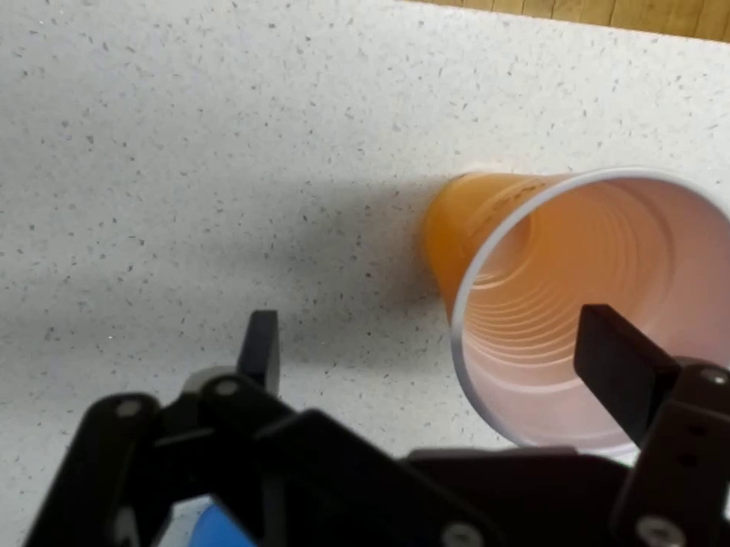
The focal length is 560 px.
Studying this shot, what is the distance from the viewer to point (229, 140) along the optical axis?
0.256 m

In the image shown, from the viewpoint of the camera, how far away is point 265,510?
0.323ft

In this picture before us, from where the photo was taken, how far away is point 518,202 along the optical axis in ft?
0.576

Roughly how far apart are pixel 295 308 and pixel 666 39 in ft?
0.741

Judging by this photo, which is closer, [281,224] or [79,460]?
[79,460]

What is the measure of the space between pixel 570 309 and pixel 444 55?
0.429ft

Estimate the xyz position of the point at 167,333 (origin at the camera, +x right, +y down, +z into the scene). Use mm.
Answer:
(-100, 30, 275)

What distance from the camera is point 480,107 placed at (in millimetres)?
274

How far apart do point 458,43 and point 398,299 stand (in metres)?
0.126

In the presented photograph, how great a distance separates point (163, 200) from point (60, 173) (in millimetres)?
48

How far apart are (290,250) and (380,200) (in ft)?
0.167

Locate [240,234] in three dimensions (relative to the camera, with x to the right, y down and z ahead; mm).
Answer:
(-61, -19, 268)

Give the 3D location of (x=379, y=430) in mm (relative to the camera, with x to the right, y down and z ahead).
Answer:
(7, 86, 307)

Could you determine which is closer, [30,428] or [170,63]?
[170,63]

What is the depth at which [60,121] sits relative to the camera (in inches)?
9.52

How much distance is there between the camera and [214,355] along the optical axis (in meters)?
0.282

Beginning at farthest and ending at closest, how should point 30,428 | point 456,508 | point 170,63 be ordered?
point 30,428
point 170,63
point 456,508

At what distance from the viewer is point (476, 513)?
7.5cm

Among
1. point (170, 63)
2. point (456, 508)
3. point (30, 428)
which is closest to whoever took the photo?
point (456, 508)

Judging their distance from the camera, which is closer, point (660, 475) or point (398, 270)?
point (660, 475)

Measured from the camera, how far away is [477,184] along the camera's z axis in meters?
0.248

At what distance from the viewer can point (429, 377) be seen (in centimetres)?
30.3

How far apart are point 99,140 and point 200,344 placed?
109 millimetres
